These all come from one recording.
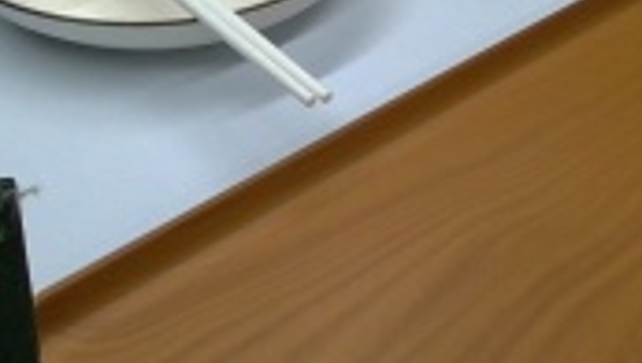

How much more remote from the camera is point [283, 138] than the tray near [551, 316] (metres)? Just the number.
0.055
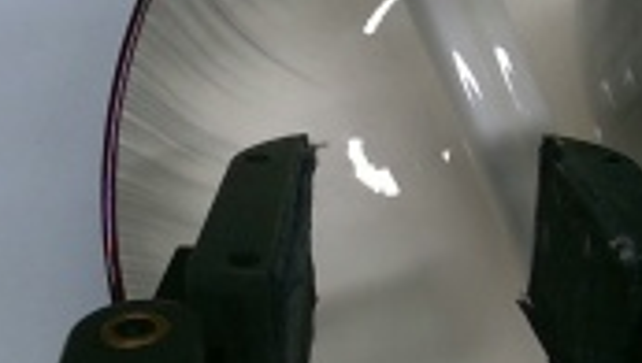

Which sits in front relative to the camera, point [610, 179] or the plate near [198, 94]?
point [610, 179]
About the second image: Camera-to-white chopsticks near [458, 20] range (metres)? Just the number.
0.109
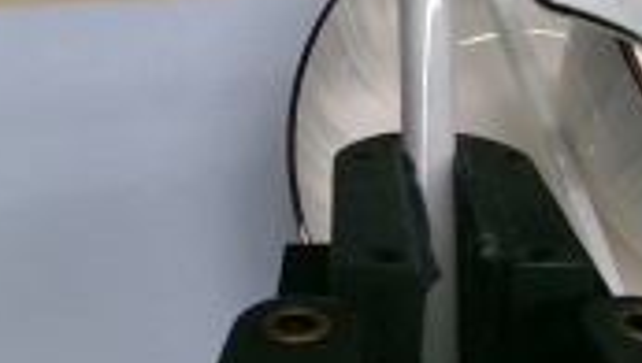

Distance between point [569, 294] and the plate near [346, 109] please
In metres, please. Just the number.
0.143
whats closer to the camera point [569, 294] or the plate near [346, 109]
point [569, 294]
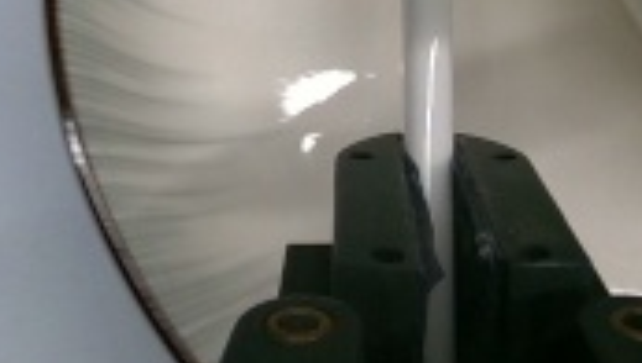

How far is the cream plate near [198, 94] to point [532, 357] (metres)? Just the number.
0.064
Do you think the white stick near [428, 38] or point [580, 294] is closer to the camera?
point [580, 294]
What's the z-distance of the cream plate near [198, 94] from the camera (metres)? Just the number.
0.119
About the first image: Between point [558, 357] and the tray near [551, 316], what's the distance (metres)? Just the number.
0.013
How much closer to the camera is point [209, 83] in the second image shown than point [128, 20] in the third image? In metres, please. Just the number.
0.104
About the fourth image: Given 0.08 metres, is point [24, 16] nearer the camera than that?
No
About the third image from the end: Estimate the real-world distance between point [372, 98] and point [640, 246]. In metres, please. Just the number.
0.079
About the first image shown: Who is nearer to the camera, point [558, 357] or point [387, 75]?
point [558, 357]
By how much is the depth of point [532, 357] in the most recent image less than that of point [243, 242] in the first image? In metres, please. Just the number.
0.168
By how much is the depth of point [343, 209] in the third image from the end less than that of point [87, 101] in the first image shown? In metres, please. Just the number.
0.157
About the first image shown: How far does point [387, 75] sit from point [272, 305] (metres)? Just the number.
0.116
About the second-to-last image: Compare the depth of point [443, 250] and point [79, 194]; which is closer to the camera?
point [443, 250]
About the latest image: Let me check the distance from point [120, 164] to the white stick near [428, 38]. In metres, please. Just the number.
0.041
